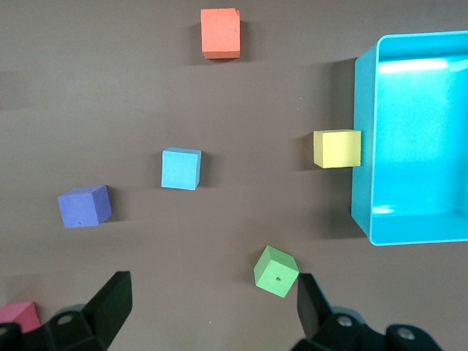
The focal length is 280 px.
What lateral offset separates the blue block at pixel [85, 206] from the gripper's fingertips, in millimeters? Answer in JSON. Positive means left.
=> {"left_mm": 250}
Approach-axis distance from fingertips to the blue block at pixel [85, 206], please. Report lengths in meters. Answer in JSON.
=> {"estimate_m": 0.330}
